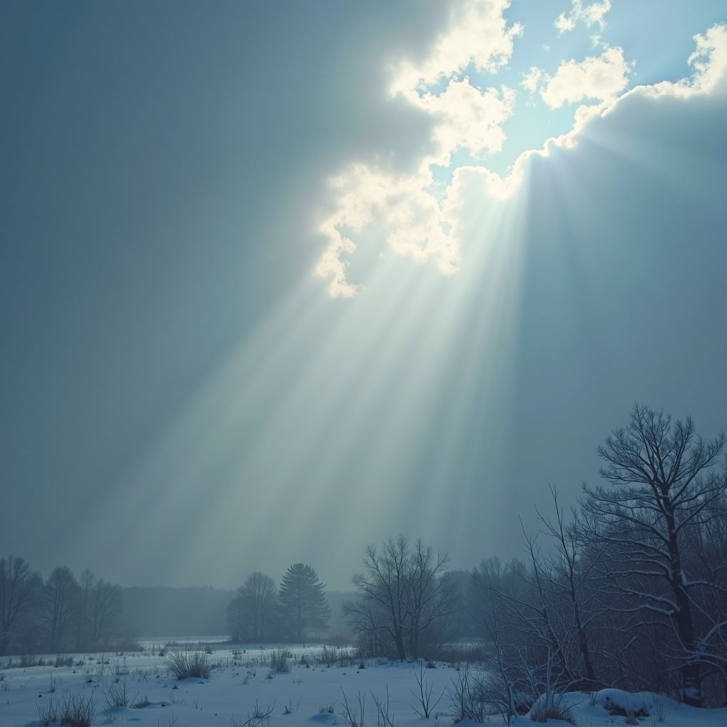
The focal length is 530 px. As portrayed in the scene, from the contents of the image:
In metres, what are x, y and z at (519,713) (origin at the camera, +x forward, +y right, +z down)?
(10.59, 3.11, 7.00)

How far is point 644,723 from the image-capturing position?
1128 centimetres

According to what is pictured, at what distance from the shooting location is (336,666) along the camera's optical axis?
31438mm

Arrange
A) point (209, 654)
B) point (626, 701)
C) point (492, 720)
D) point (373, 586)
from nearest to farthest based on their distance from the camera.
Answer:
point (492, 720)
point (626, 701)
point (209, 654)
point (373, 586)

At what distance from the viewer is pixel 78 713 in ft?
32.8

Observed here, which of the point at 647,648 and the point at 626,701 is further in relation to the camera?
the point at 647,648

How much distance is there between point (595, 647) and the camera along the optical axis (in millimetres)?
19219

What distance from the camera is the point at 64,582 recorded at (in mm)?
78500

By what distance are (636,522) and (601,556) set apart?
14.3 feet

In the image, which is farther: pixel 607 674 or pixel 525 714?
pixel 607 674

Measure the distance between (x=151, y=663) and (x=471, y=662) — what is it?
798 inches

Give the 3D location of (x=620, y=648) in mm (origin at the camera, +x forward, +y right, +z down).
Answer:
(19266, 9333, 10366)

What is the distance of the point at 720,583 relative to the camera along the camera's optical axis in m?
20.3

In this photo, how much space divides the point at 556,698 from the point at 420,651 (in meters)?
39.7

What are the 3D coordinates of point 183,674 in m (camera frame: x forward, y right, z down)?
(19.80, -6.73, 11.61)

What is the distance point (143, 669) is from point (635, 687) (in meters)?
20.8

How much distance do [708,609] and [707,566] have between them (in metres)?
2.55

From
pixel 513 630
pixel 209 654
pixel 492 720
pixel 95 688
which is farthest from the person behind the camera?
pixel 209 654

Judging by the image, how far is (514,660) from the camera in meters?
16.6

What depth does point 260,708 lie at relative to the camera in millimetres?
13359

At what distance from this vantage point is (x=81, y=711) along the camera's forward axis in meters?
10.7

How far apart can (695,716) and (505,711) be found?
6177 mm

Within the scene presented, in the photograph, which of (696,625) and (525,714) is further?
(696,625)
